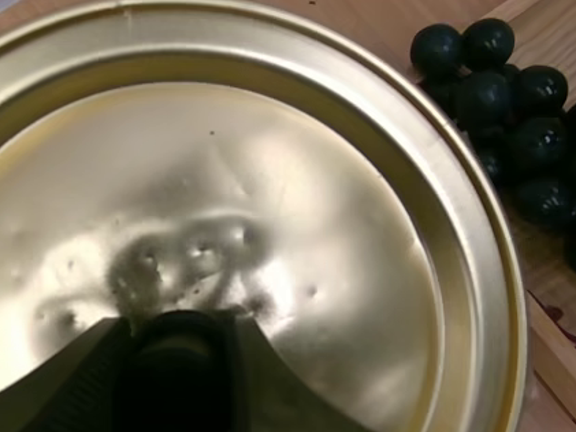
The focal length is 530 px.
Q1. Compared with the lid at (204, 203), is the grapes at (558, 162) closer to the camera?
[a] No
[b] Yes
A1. [a] No

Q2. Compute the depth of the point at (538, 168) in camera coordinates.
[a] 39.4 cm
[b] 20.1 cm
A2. [b] 20.1 cm

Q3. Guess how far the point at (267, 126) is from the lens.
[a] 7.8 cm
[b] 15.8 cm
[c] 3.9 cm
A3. [b] 15.8 cm

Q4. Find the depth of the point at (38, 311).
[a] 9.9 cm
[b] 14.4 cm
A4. [b] 14.4 cm

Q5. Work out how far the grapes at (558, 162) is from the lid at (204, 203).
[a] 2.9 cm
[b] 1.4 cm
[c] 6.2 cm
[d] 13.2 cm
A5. [d] 13.2 cm

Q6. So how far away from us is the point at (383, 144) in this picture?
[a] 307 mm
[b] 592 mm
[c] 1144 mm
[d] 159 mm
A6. [d] 159 mm

